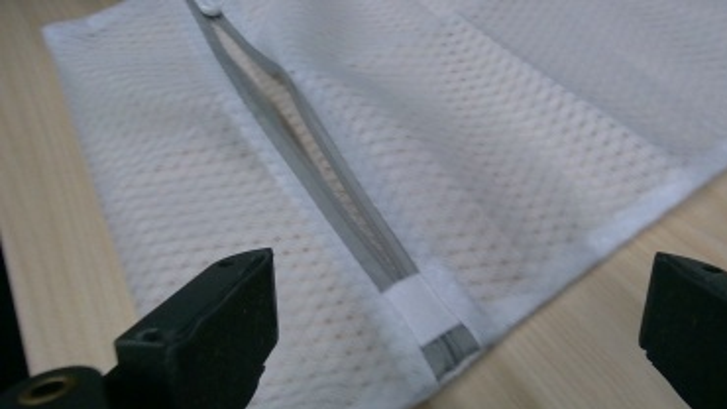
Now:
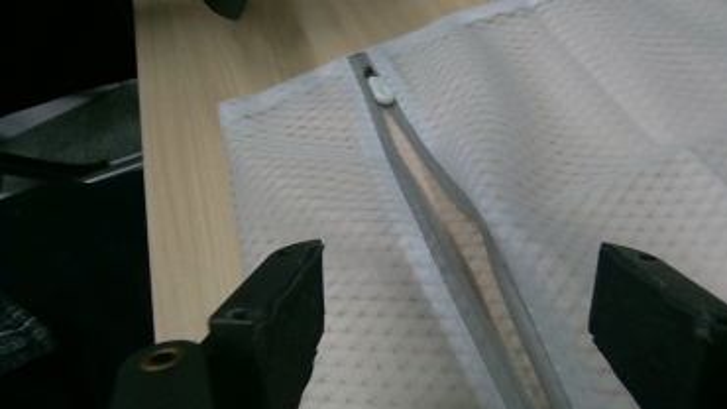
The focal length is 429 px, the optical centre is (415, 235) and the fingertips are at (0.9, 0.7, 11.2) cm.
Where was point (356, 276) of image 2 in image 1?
[184, 134]
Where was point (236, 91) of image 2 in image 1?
[61, 15]
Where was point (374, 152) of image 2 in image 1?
[202, 51]
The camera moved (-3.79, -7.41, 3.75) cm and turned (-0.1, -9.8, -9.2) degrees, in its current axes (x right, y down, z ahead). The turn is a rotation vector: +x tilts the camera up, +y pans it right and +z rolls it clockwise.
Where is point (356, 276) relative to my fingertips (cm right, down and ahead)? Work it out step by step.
In image 1: (184, 134)
Lens distortion: small
Without the rotation = (184, 134) rotated by (0.1, 9.8, 9.2) degrees = (288, 113)
Parallax in y = 113 - 276 = -163 px
Pixels from centre = 113 - 235 = -122 px
Depth = (focal length × move down - pixels from centre × move ahead) / parallax = (429 × (-7.41) - (-122) × 3.75) / (-163) = (-3178.89 - (-457.5)) / (-163) = -2721.39 / (-163) = 16.7 cm
Right of the camera = (x - centre x) × depth / focal length = (356 - 415) × 16.7 / 429 = -2.3 cm
Down from the camera = (y - centre y) × depth / focal length = (276 - 235) × 16.7 / 429 = 1.6 cm
Offset = (right, down, depth) - fingertips = (-2.3, 1.6, 16.7) - (0.9, 0.7, 11.2) = (-3.2, 0.9, 5.5) cm
Between the fingers? no
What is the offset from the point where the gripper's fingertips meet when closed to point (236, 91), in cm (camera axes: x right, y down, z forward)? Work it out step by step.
In image 1: (61, 15)
Lens distortion: small
Without the rotation = (61, 15) rotated by (0.1, 9.8, 9.2) degrees = (203, -5)
Parallax in y = -5 - 91 = -96 px
Pixels from centre = -5 - 235 = -240 px
Depth = (focal length × move down - pixels from centre × move ahead) / parallax = (429 × (-7.41) - (-240) × 3.75) / (-96) = (-3178.89 - (-900)) / (-96) = -2278.89 / (-96) = 23.7 cm
Right of the camera = (x - centre x) × depth / focal length = (236 - 415) × 23.7 / 429 = -9.9 cm
Down from the camera = (y - centre y) × depth / focal length = (91 - 235) × 23.7 / 429 = -8.0 cm
Offset = (right, down, depth) - fingertips = (-9.9, -8.0, 23.7) - (0.9, 0.7, 11.2) = (-10.8, -8.7, 12.5) cm
Between the fingers? no
